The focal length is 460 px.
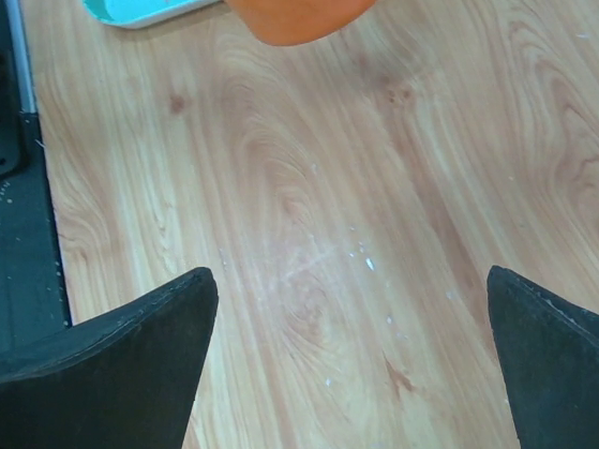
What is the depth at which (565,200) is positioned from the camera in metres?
0.275

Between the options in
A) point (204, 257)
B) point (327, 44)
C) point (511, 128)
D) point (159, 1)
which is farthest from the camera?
point (159, 1)

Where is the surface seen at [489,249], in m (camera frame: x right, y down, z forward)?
(0.120, 0.016, 0.280)

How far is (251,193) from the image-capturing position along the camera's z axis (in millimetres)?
334

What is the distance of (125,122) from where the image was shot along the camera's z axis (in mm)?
379

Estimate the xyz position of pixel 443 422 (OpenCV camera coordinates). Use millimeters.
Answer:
(84, 116, 260)

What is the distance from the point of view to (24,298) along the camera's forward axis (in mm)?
355

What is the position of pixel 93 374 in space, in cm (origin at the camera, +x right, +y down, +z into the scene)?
(-3.6, 2.7, 8.7)

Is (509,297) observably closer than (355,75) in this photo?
Yes

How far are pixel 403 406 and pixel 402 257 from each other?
0.298 ft

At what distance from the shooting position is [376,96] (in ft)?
1.079

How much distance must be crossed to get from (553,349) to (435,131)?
238mm

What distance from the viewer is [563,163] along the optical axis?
281mm

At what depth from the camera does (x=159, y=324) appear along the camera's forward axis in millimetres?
113

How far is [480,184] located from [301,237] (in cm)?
12.4

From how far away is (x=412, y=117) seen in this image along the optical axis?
0.317 m

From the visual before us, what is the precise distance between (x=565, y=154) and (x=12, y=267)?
1.315 ft

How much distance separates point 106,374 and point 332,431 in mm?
216

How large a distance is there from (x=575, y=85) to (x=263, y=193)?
0.228m

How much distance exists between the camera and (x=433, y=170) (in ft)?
0.994

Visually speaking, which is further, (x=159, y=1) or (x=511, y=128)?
(x=159, y=1)

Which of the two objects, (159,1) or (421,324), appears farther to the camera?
(159,1)

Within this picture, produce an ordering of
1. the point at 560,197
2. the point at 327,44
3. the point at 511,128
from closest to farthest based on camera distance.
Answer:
1. the point at 560,197
2. the point at 511,128
3. the point at 327,44
